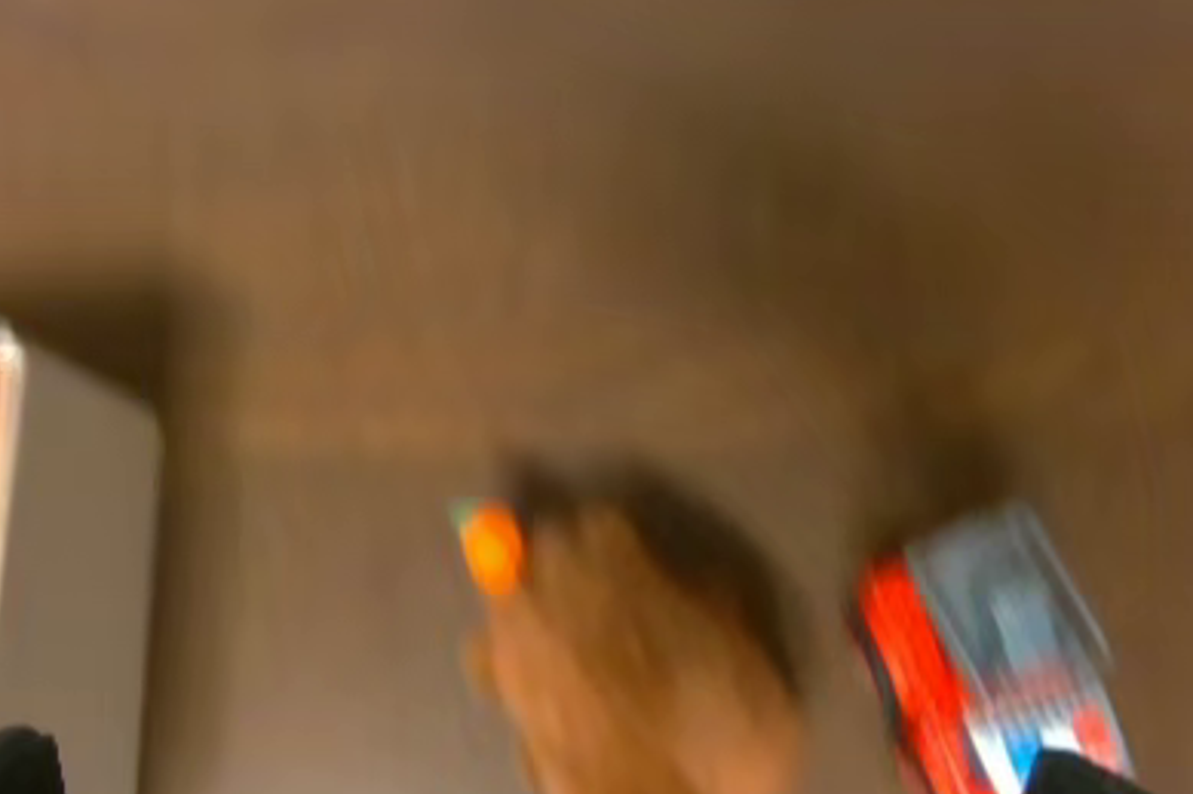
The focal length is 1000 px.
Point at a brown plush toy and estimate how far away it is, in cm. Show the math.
Position in the image: (617, 660)
Edge pixels: (519, 742), (729, 603)
Apparent size = √((729 − 519)² + (742 − 603)²) = 252 px
True size ≈ 7.9 cm
Depth = focal length × true size / apparent size = 1000 × 7.9 / 252 = 31.3 cm
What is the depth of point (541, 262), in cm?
39.3
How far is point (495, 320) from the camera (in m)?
0.391
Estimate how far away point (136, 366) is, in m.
0.406
